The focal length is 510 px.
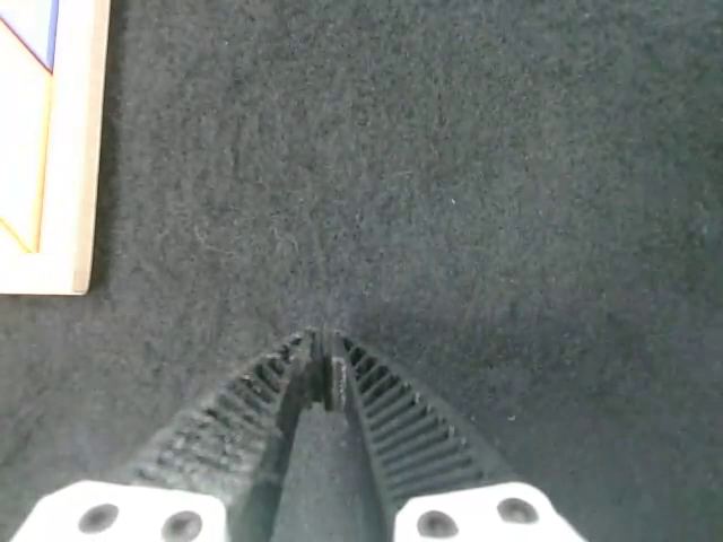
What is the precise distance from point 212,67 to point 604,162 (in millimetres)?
110

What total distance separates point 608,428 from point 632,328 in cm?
2.6

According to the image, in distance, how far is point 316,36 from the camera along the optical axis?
14.3 centimetres

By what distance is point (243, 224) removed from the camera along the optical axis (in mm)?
141

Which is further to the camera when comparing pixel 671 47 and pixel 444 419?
pixel 671 47

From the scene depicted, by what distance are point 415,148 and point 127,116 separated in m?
0.081

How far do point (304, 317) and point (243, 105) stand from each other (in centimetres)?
6.1

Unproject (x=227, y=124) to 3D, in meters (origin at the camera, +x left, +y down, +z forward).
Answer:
(0.035, -0.039, 0.143)

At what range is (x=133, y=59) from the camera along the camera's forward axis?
0.146 m

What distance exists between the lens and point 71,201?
134mm

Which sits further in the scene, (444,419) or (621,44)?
(621,44)

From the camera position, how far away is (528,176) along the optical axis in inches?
5.37

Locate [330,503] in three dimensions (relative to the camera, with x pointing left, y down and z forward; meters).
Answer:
(0.006, 0.062, 0.134)

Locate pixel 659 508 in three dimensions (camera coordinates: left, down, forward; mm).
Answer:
(-76, 62, 129)

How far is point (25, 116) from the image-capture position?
13.5 centimetres

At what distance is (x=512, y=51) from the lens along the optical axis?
0.456ft

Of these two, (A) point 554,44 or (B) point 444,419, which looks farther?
(A) point 554,44

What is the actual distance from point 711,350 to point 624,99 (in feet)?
0.224

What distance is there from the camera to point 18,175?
0.438 feet

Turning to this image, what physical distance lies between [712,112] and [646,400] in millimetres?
77

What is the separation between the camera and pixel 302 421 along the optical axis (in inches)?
5.33
